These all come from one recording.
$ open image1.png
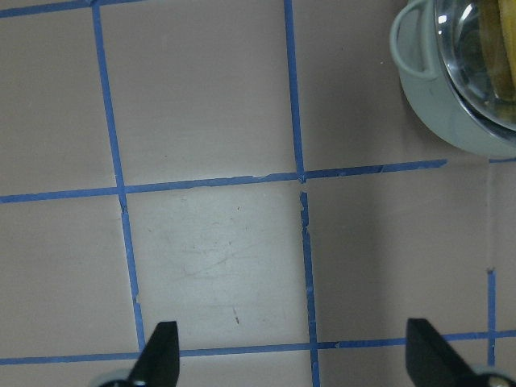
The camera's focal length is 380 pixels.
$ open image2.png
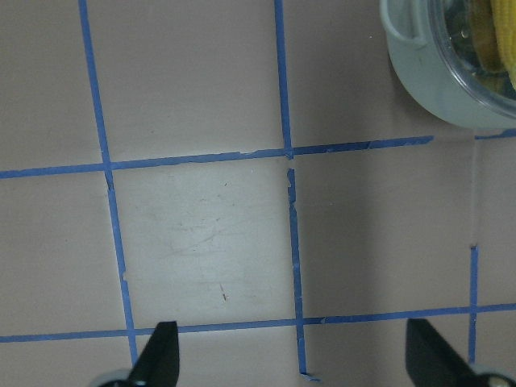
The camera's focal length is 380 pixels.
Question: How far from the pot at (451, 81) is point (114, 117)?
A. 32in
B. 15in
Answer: B. 15in

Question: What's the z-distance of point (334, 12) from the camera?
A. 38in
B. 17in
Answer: B. 17in

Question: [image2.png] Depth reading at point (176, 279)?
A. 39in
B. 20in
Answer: B. 20in

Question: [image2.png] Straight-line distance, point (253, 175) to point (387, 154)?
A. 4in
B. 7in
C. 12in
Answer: B. 7in

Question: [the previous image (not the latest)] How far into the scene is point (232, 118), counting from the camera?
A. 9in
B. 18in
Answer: B. 18in

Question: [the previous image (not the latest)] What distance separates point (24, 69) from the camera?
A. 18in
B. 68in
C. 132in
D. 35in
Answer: A. 18in

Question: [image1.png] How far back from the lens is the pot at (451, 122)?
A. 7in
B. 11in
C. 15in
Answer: C. 15in

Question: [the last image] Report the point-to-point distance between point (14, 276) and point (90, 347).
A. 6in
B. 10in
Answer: A. 6in

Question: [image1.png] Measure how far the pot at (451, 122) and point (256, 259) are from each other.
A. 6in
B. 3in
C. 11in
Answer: C. 11in

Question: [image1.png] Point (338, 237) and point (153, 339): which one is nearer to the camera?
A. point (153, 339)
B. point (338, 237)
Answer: A. point (153, 339)

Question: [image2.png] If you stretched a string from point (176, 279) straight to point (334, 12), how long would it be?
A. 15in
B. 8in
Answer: A. 15in

